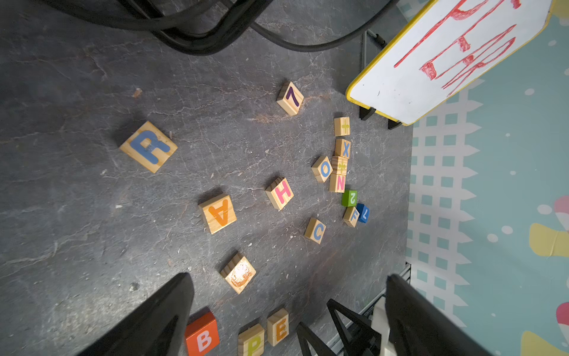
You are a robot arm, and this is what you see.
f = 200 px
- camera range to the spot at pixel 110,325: 16.4 centimeters
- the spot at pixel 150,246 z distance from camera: 18.0 centimeters
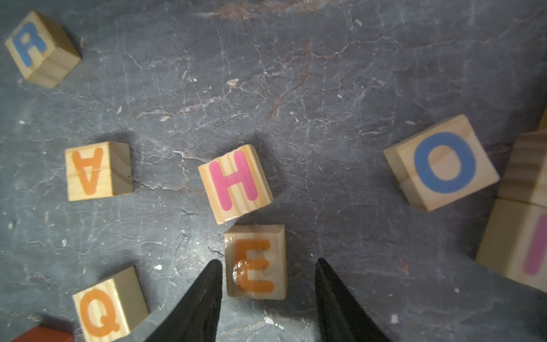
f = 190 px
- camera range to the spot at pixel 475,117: 9.3 centimeters
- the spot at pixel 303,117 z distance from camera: 10.6 centimeters
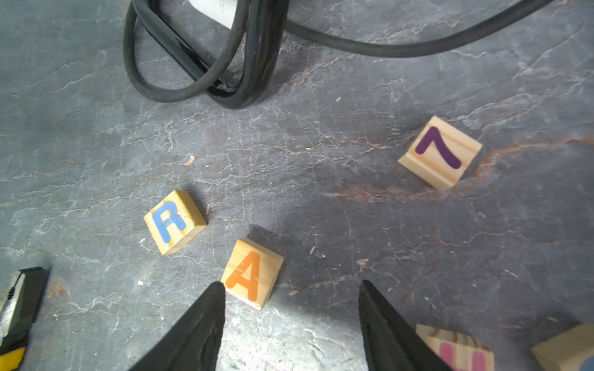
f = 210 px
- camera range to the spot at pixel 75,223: 17.3 centimeters
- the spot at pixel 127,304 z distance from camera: 15.2 centimeters
